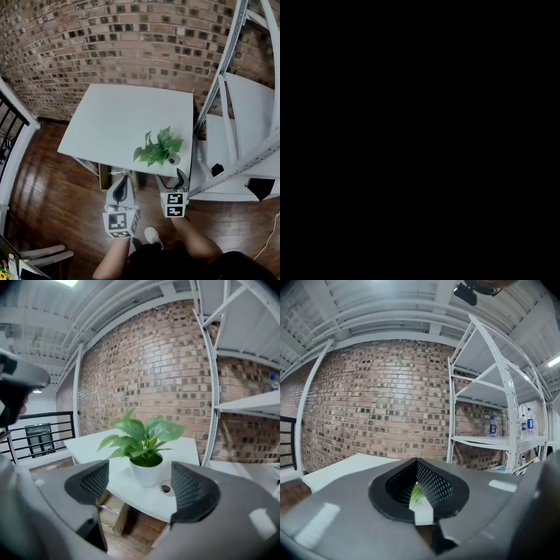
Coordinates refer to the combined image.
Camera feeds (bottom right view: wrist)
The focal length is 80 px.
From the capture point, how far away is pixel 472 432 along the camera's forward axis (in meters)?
0.859

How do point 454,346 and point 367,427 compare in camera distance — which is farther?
point 454,346

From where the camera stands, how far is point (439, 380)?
89.1 cm

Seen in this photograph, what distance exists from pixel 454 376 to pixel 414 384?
0.431 m

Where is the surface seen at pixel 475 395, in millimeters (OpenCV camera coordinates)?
(582, -250, 748)

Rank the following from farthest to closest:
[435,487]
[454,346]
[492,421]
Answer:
[454,346] → [492,421] → [435,487]

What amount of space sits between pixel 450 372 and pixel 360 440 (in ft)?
4.085

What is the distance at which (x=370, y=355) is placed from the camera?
0.853m

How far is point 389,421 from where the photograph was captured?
30.83 inches

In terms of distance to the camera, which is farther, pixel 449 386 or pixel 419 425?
pixel 449 386

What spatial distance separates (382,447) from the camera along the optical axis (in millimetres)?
746

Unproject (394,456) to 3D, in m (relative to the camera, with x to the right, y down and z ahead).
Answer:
(-0.246, 0.362, 0.746)

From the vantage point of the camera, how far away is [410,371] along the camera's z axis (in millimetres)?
870

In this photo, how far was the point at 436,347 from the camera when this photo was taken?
0.961m

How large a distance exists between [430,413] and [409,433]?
0.928 ft

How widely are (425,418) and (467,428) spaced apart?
19.29 inches

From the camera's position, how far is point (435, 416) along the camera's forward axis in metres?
0.834
